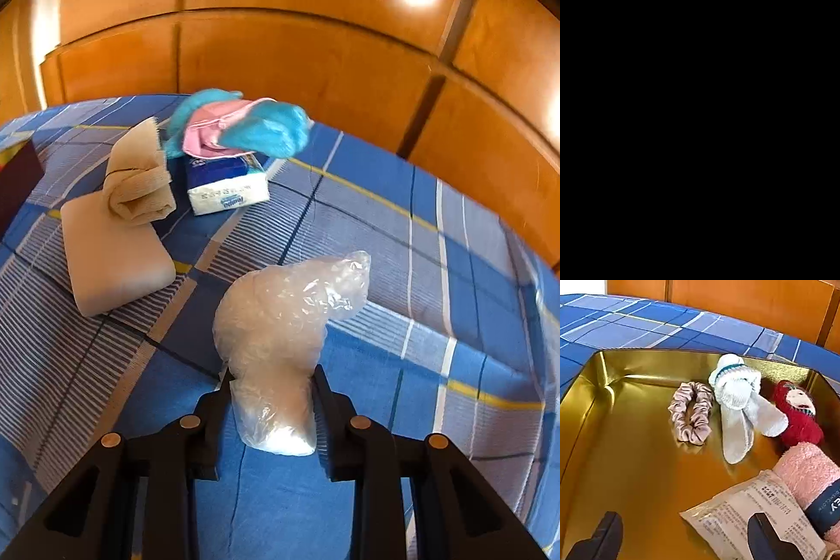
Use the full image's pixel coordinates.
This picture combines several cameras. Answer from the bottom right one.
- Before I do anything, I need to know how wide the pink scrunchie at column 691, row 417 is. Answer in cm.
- about 4.0 centimeters
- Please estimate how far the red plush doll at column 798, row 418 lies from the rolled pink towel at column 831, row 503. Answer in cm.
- about 10.1 centimeters
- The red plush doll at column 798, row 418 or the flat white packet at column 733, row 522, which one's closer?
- the flat white packet
